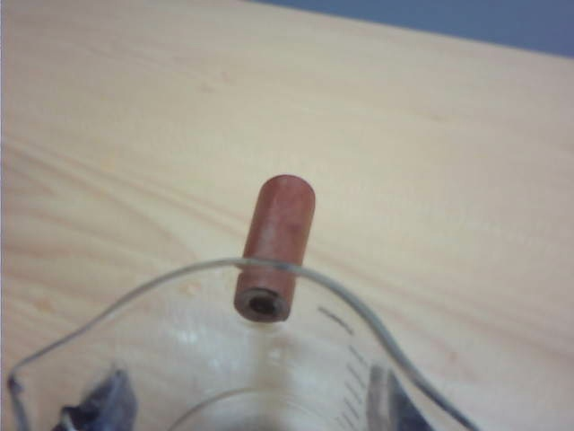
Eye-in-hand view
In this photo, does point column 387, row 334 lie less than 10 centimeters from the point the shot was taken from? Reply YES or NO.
NO
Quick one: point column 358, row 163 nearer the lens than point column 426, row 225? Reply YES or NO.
NO
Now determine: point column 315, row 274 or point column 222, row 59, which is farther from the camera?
point column 222, row 59
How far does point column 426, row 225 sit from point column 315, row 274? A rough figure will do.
approx. 7 centimeters
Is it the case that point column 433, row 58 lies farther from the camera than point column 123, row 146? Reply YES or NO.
YES
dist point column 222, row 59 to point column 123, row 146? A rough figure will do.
approx. 15 centimeters
